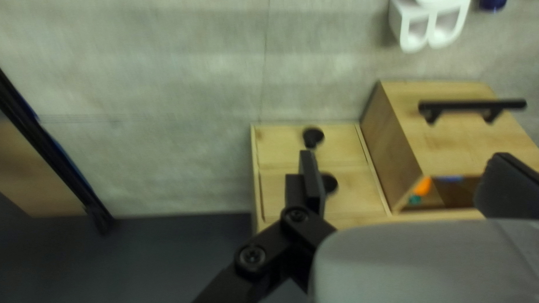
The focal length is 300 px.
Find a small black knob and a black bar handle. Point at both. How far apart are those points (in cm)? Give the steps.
Small black knob: at (313, 134), depth ≈ 41.2 cm
Black bar handle: at (431, 108), depth ≈ 33.4 cm
Gap in the image plane ≈ 12.2 cm
Depth gap = 41.2 − 33.4 = 7.8 cm
Straight-line distance = √(gap in the image plane² + depth gap²) = √(12.2² + 7.8²) = 14.5 cm
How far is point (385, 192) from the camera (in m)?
0.390
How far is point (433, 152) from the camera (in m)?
0.330
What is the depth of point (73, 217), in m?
0.679
